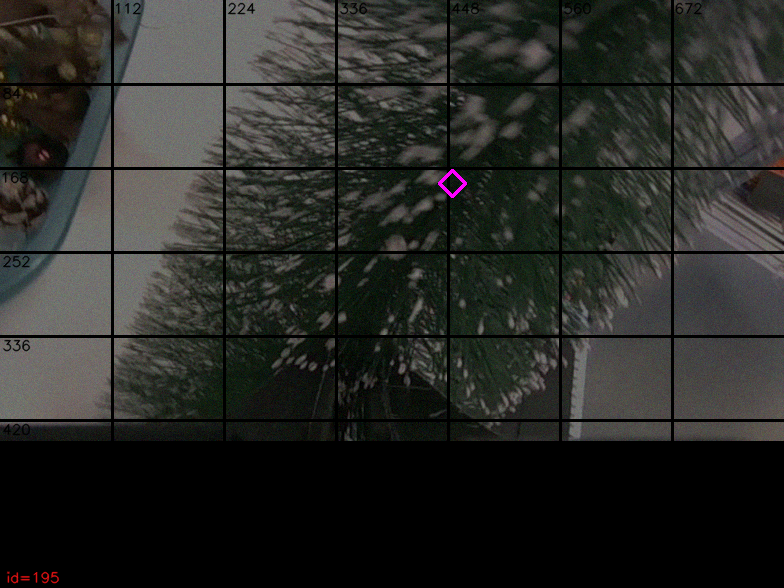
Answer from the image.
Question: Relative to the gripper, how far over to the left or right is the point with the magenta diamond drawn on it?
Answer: right by 2.0 cm

